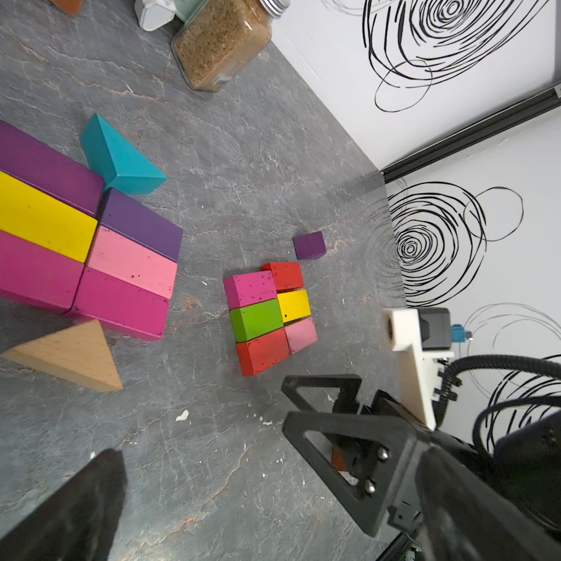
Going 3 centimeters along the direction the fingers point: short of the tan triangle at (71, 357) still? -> yes
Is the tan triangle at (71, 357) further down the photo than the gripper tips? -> no
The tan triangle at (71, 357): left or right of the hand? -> left
